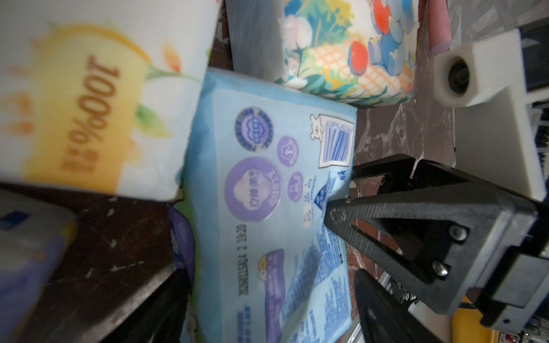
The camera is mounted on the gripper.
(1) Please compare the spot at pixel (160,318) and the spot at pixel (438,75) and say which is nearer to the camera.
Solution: The spot at pixel (160,318).
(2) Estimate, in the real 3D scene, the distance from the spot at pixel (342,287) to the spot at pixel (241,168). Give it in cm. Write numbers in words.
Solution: Ten centimetres.
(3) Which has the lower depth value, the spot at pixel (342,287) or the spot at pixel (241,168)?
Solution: The spot at pixel (241,168).
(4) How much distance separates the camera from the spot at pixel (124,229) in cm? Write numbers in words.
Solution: Ten centimetres.
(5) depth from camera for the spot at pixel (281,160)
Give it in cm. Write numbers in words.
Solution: Eight centimetres.
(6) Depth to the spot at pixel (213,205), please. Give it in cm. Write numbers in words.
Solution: Seven centimetres.
